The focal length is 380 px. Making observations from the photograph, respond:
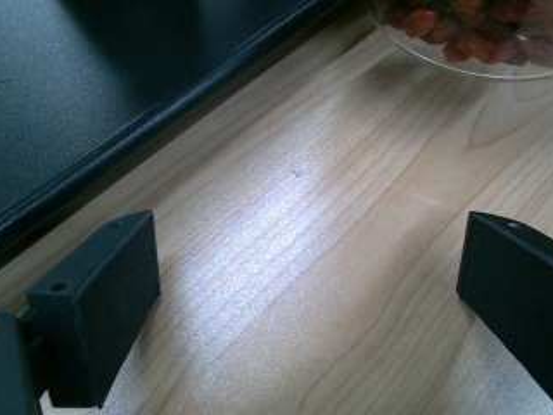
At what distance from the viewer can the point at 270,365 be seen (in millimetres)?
92

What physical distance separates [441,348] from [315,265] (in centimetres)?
3.8

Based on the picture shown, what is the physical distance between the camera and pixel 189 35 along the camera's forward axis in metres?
0.133

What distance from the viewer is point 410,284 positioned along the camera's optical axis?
0.101 metres

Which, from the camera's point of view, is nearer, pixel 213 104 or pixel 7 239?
pixel 7 239

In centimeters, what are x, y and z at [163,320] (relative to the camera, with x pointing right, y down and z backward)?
(-2.9, 2.9, -9.7)

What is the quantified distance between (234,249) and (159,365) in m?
0.035

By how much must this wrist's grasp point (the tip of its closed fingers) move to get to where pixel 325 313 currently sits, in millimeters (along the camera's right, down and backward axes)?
(4, 20, 16)

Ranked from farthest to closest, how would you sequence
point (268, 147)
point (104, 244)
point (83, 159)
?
1. point (268, 147)
2. point (83, 159)
3. point (104, 244)

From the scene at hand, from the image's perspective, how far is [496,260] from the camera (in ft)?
0.251

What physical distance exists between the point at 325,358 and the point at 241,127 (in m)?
0.077

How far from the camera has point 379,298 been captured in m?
0.100

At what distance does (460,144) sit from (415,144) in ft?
0.049

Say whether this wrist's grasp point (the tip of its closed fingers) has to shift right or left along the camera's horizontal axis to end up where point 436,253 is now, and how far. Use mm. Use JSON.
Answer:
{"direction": "right", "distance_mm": 36}

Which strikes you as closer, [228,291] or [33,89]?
[228,291]

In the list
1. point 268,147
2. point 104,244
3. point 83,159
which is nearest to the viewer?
point 104,244

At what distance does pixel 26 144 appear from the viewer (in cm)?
11.3

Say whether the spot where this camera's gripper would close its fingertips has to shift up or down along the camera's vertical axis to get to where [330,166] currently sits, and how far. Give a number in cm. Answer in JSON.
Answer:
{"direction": "up", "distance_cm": 2.0}

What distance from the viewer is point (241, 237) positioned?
10.8 cm

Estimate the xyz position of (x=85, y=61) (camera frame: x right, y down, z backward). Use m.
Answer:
(-0.066, -0.050, -0.128)

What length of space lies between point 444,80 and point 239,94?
0.248 feet

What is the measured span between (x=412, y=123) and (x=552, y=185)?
0.153 feet

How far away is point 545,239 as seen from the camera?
0.072 metres

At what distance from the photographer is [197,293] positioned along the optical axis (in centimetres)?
10.0

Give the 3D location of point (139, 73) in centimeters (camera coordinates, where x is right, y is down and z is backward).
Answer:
(-4.6, -4.5, -12.4)

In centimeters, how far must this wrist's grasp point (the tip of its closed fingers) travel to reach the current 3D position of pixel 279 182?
1.8

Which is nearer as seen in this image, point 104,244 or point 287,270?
point 104,244
